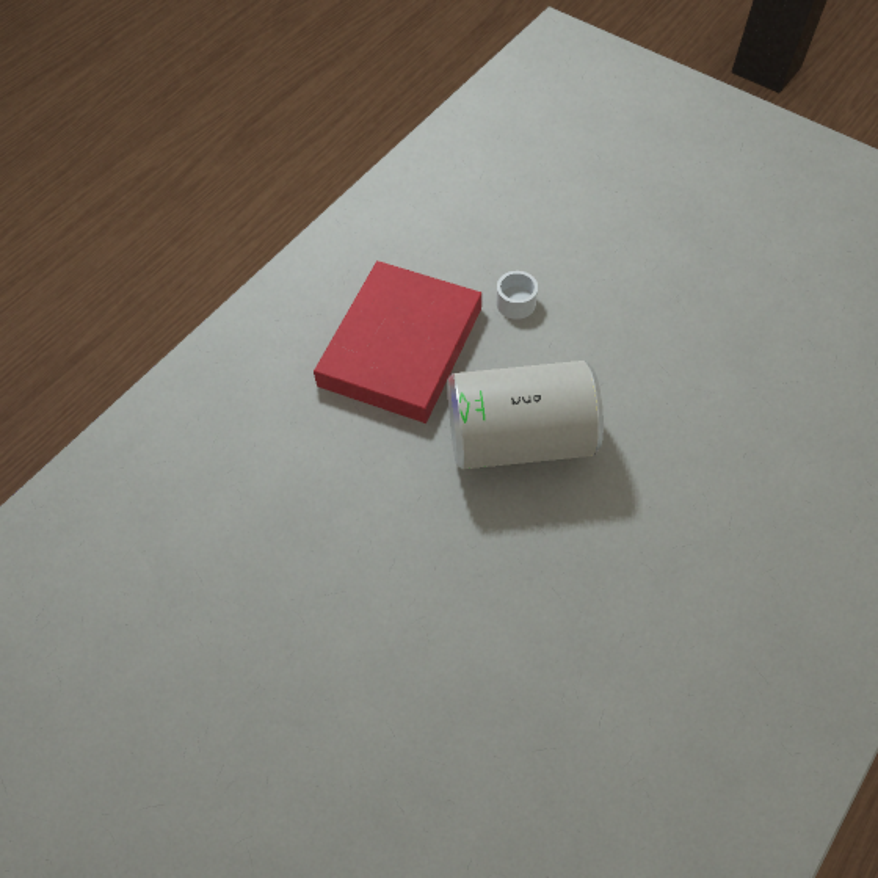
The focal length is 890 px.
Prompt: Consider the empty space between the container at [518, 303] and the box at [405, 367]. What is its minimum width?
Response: 13 mm

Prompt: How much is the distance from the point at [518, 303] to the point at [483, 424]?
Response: 157 mm

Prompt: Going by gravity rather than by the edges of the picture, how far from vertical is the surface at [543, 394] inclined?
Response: 81°

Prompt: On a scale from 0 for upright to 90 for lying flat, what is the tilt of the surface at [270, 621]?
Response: 90°

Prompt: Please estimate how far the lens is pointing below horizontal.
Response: 60°

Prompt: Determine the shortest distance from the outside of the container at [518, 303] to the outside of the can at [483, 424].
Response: 84 mm

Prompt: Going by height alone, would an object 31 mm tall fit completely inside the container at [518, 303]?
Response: No

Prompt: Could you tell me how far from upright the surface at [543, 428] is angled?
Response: 40°

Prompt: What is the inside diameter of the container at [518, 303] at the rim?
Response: 29 mm

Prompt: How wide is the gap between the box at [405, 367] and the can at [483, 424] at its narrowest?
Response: 13 mm

